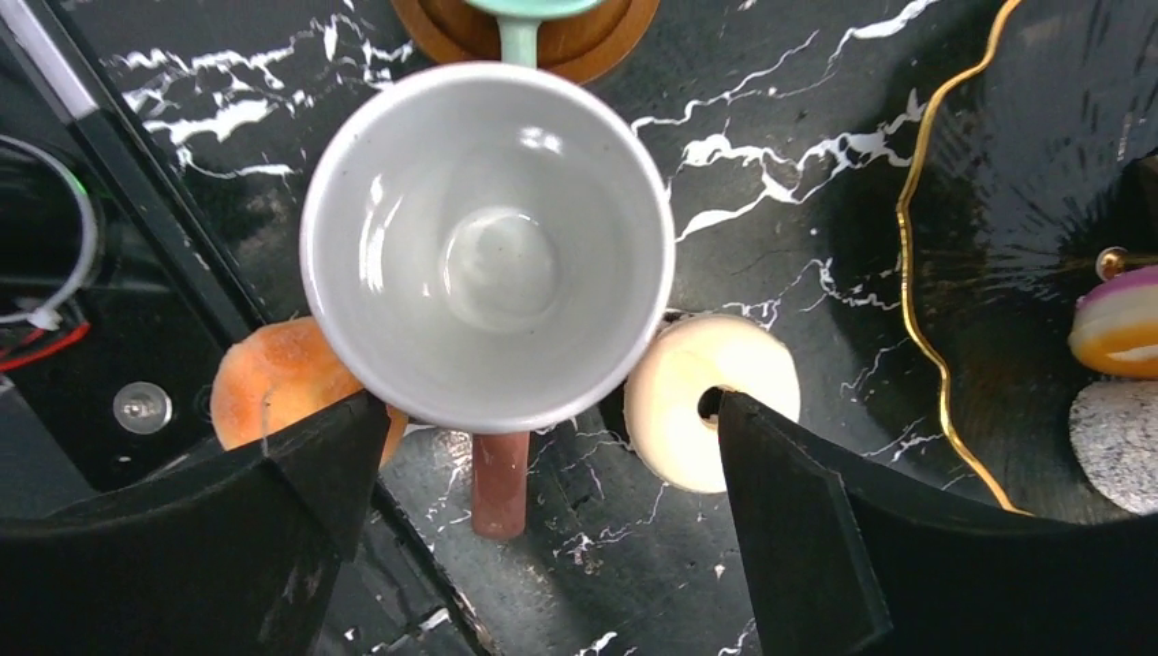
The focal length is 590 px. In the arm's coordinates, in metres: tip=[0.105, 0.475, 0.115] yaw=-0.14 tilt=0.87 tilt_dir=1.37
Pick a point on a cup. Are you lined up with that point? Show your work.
Cup: pixel (488, 233)
Where the gripper would land if lowered straight down: (548, 404)
Offset right in the image: about -0.015 m
Offset up in the image: about 0.045 m
Image right, in the arm's axes = (cos(yaw), sin(yaw)) = (cos(-0.14), sin(-0.14)) = (0.990, -0.140)
Image up, in the arm's axes = (-sin(yaw), cos(yaw)) = (0.140, 0.990)
Move = offset right * image right + offset up * image up = -0.015 * (0.990, -0.140) + 0.045 * (0.140, 0.990) = (-0.009, 0.047) m
Goal = tip + move = (0.105, 0.475) + (-0.009, 0.047) = (0.096, 0.522) m
Distance to move = sqrt((-0.009)^2 + 0.047^2) = 0.048 m
Lined up (within 0.02 m)? 0.048 >= 0.02, so no
